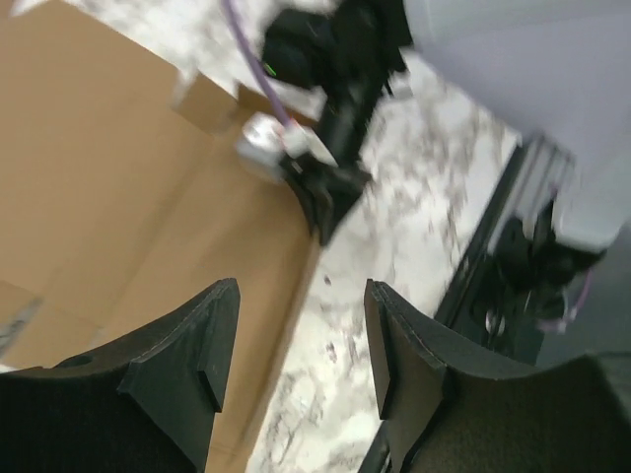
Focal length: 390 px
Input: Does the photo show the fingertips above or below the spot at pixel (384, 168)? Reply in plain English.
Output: The fingertips appear below the spot at pixel (384, 168) in the photo.
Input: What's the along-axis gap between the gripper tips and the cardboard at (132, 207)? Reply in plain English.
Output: The along-axis distance from the fingertips to the cardboard at (132, 207) works out to 0.221 m.
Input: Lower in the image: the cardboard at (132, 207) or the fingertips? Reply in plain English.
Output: In the image, the fingertips appear lower than the cardboard at (132, 207).
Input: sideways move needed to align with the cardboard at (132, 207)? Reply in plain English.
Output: The TCP must translate sideways to align with the cardboard at (132, 207), by 0.199 m left.
